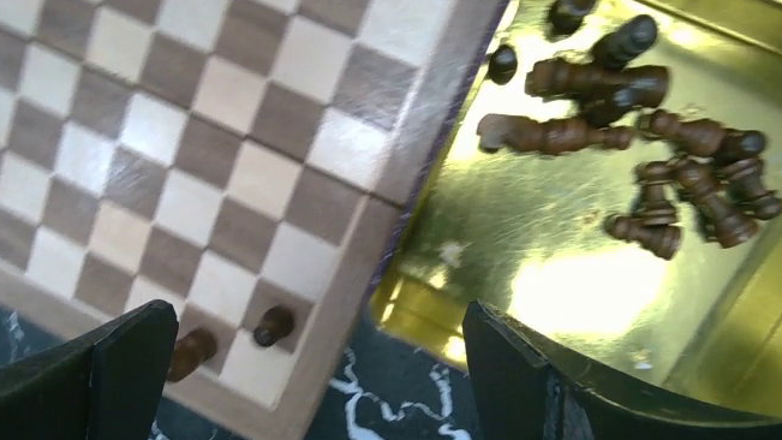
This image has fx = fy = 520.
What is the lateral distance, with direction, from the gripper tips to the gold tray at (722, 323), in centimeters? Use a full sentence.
The sideways correction needed to align the end effector with the gold tray at (722, 323) is 18.2 centimeters right.

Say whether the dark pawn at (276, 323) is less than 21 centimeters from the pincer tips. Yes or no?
Yes.

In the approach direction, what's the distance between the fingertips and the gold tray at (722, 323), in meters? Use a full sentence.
Along the gripper's pointing direction, the gold tray at (722, 323) lies ahead of the fingertips by 0.041 meters.

